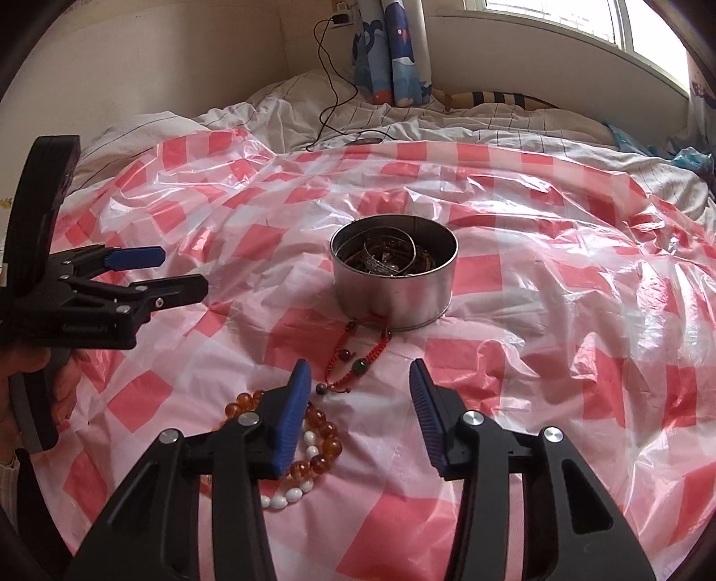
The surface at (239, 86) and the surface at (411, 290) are 40 inches apart.
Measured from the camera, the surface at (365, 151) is 19 inches away.
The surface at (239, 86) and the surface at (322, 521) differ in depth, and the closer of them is the surface at (322, 521).
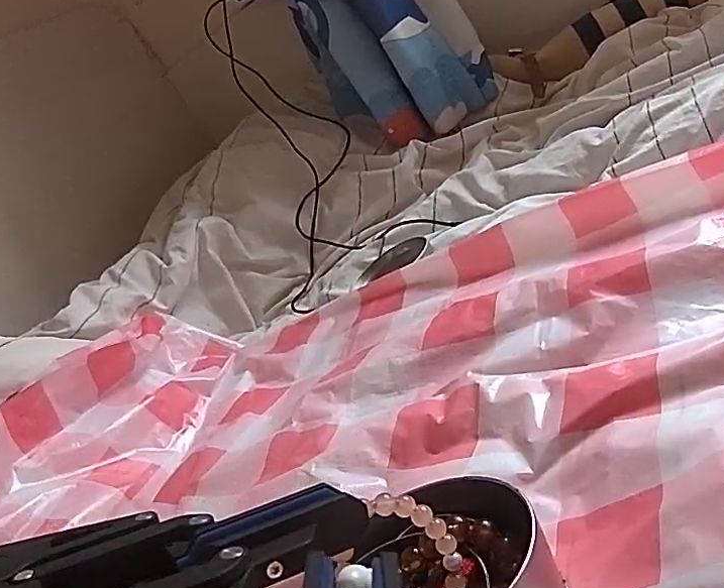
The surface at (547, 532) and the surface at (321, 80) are 38 inches apart.
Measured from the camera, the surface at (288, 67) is 44 inches away.
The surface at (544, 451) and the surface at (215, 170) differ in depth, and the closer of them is the surface at (544, 451).
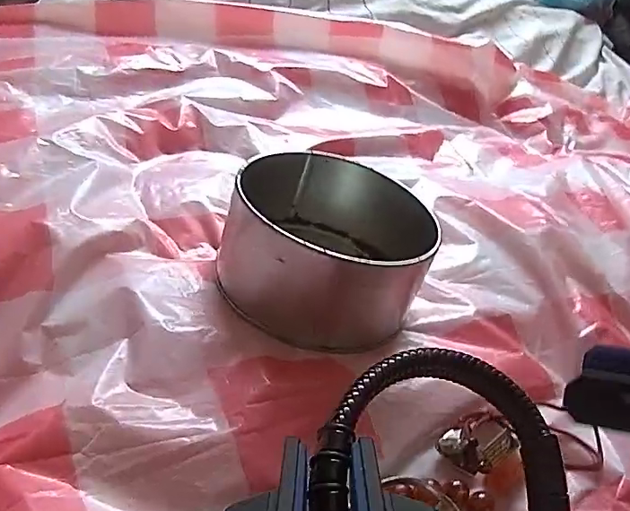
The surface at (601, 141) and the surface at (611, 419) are 24 inches apart.
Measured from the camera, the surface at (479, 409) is 9 inches away.
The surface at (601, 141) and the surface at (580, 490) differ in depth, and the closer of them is the surface at (580, 490).
